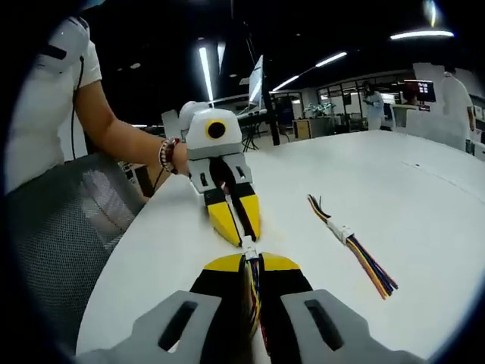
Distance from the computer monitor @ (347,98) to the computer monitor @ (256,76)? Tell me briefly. It comes to 464.9cm.
